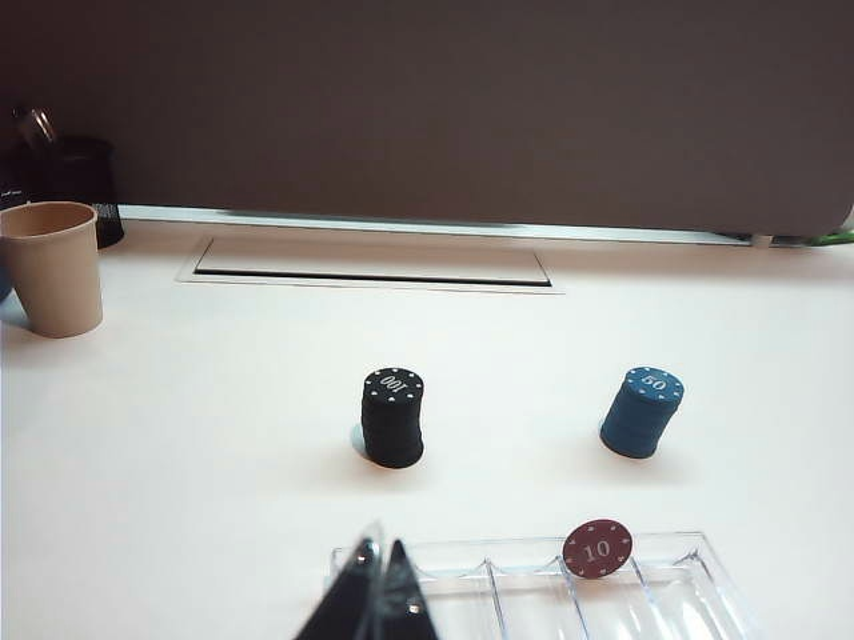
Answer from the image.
- chip position in the image: (597, 547)
- pixel of the box: (667, 592)
